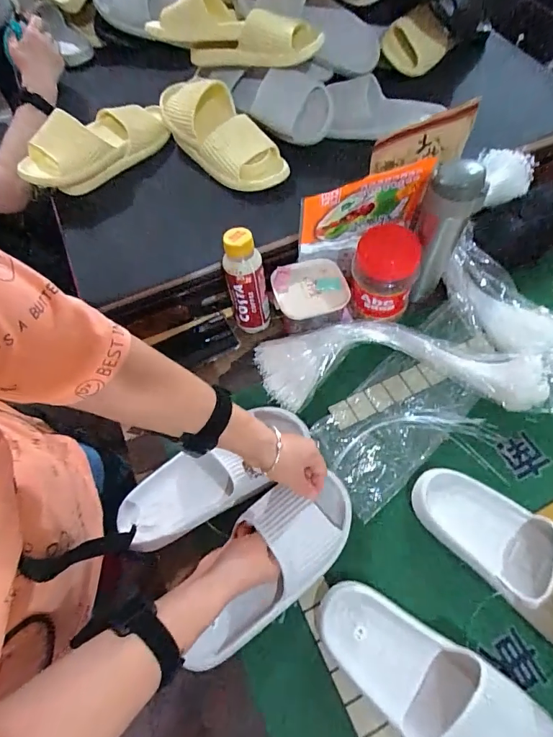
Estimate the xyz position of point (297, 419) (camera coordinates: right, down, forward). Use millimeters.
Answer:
(28, 70, 575)

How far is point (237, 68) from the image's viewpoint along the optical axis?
70.8cm

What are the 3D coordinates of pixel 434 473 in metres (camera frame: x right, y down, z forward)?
(0.201, 0.133, 0.529)

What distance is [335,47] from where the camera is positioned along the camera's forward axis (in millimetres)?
766

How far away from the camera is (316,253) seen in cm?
64.9

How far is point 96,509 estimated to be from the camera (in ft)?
1.553

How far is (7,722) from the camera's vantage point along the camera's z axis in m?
0.264

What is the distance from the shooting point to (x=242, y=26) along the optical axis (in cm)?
66.6

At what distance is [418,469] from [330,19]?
2.567 ft

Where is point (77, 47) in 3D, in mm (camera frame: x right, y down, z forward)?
(-449, -725, 908)

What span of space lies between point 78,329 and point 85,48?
3.206 feet

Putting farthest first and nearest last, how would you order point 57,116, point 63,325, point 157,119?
point 157,119 > point 57,116 > point 63,325

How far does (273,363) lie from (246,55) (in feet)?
1.711

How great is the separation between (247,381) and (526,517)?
16.03 inches

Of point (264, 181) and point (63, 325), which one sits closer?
point (63, 325)

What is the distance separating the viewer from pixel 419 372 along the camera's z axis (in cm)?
62.1

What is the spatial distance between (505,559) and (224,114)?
786mm

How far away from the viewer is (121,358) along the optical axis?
31.0 centimetres

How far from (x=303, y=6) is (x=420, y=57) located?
23.9cm

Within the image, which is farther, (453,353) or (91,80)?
(91,80)

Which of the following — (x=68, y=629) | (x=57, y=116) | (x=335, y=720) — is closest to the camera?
(x=68, y=629)

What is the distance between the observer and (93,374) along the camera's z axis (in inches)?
11.91

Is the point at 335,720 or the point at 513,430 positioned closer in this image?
the point at 335,720
